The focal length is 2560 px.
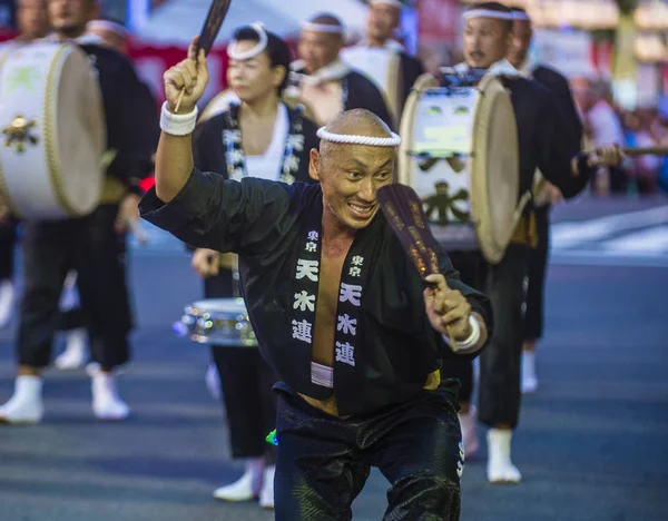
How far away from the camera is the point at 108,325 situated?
14362 mm

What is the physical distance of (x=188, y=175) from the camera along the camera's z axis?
7215mm

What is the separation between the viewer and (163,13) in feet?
77.9

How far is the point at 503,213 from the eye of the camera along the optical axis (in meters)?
11.6

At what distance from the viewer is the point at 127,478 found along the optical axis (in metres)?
11.9

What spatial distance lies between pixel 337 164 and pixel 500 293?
4536mm

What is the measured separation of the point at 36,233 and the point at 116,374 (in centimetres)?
244

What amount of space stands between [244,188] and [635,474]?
4755 mm

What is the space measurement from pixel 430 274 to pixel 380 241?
1.01 metres

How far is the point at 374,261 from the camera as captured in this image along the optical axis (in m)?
7.46

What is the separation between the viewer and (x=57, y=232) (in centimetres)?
1400

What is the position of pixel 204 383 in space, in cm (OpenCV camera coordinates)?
(-81, 77, 1594)

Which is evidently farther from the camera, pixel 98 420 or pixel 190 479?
pixel 98 420

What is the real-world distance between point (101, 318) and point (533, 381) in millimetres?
2894

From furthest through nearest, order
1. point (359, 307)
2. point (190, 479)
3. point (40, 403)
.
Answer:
point (40, 403) > point (190, 479) > point (359, 307)

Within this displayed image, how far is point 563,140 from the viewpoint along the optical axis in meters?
11.8

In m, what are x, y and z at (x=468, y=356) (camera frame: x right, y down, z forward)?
(0.36, 0.26, 6.88)

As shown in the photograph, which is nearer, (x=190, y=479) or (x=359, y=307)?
(x=359, y=307)

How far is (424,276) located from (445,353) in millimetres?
588

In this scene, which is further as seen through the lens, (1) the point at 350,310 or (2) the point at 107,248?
(2) the point at 107,248

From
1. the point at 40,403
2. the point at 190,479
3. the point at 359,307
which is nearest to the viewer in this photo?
the point at 359,307

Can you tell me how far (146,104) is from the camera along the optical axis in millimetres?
14307

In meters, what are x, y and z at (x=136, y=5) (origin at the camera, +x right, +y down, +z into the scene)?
(-1.66, -2.15, 21.49)
